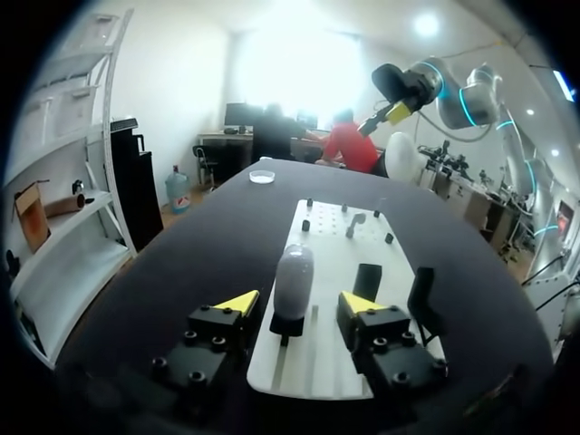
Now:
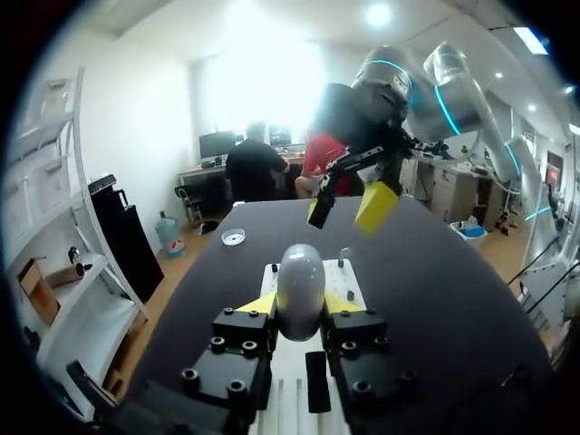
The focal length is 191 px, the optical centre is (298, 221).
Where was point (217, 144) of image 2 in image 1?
[244, 114]
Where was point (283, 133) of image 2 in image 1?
[311, 117]
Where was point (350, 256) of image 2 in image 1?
[381, 213]
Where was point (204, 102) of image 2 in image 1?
[238, 72]
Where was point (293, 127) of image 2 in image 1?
[320, 114]
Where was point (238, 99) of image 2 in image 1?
[273, 75]
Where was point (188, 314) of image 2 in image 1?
[202, 227]
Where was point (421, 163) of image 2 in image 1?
[439, 176]
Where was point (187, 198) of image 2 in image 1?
[203, 159]
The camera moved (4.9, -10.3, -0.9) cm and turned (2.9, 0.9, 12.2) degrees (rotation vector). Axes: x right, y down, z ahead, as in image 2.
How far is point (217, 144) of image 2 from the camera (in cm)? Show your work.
In image 1: (244, 114)
Lens distortion: too large to triangulate
Depth ≈ 226.9 cm
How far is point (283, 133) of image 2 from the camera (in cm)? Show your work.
In image 1: (311, 117)
Lens distortion: too large to triangulate
Depth ≈ 239.5 cm
